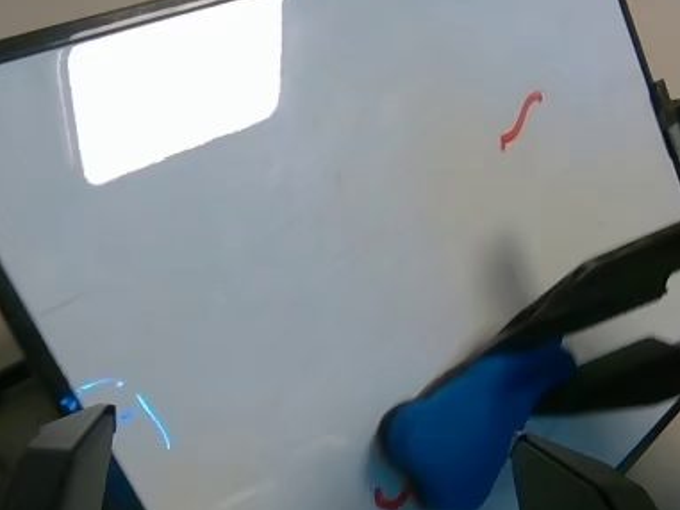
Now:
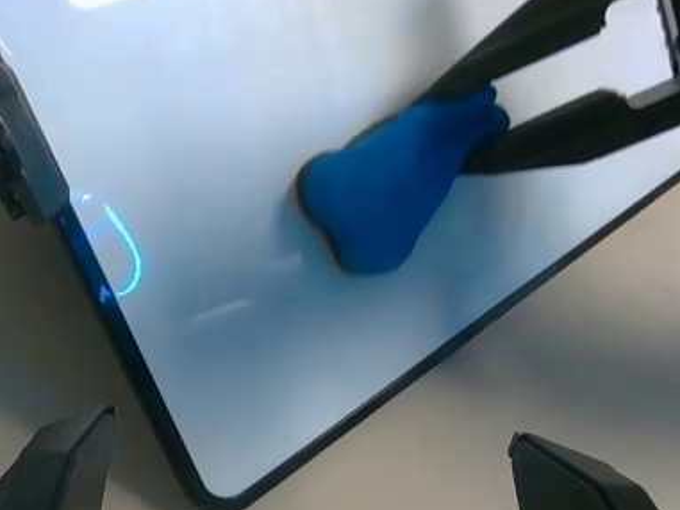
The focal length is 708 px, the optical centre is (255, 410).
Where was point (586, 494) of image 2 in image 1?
on the gripper
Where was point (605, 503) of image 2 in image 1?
on the gripper
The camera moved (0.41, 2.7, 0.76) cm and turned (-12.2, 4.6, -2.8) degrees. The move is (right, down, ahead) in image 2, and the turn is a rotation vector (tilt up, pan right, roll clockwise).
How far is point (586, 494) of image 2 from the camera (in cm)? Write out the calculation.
In image 1: it moves with the camera, so can't triangulate
Estimated depth ≈ 10.0 cm
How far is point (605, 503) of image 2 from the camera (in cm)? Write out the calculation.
In image 1: it moves with the camera, so can't triangulate
Estimated depth ≈ 9.6 cm
